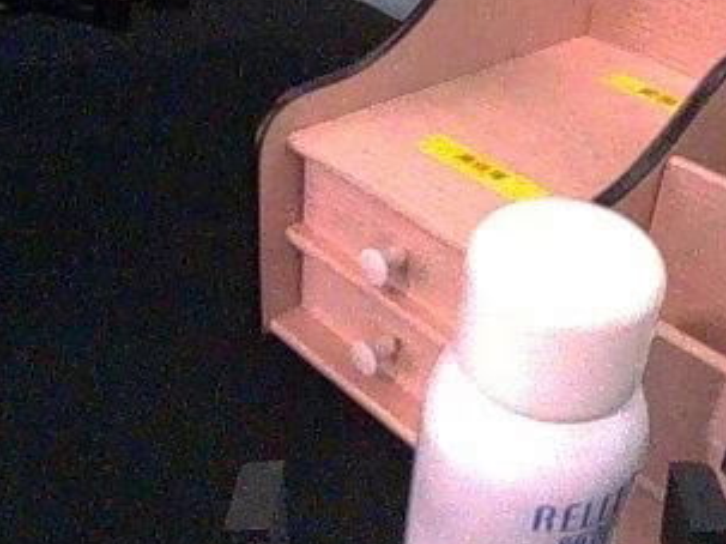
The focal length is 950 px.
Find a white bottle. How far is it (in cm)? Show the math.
Position in the image: (530, 444)
Edges: (419, 435), (637, 470)
Apparent span = √((637 - 419)² + (470 - 435)²) = 221 px
Actual span ≈ 4.1 cm
Distance = focal length · actual span / apparent span = 950 · 4.1 / 221 = 17.6 cm
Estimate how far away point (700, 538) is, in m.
0.145
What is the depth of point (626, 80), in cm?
39.1
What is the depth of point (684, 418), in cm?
23.8
